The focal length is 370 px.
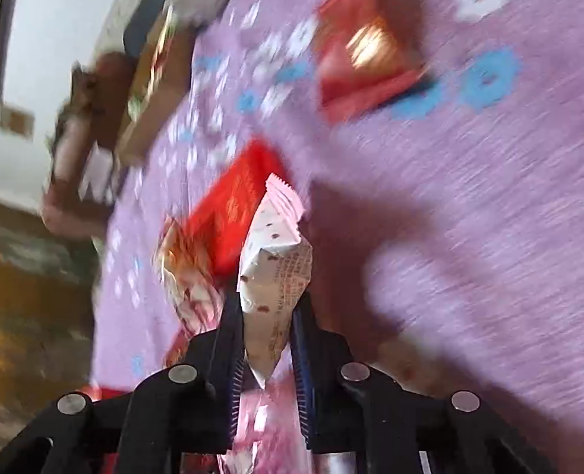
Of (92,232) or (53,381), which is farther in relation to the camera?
(53,381)

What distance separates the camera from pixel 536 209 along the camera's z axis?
0.248 feet

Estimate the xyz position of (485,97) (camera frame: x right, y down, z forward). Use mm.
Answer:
(58, -39, 92)

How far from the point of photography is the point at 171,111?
384 mm

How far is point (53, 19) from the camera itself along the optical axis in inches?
50.00

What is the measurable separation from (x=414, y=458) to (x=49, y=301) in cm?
302.8

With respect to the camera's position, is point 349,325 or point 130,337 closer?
point 349,325

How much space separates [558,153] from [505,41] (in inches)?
1.63

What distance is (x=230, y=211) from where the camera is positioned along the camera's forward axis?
172 millimetres

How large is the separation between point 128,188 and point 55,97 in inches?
74.02

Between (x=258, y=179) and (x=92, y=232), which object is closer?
(x=258, y=179)

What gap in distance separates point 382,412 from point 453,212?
0.187ft

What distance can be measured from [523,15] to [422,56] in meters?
0.04

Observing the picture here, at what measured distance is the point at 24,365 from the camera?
2.06 m

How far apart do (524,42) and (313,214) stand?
100mm

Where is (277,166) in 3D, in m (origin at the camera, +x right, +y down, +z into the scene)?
(-0.006, -0.033, 0.168)

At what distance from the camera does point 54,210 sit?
1.12 meters

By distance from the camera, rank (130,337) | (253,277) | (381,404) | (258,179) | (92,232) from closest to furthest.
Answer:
(381,404), (253,277), (258,179), (130,337), (92,232)

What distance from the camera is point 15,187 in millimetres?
2373

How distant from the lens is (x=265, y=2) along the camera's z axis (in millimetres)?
236

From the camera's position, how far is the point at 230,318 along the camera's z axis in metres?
0.10

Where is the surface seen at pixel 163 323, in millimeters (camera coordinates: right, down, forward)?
(-88, 63, 241)

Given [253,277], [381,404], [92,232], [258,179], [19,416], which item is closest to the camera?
[381,404]
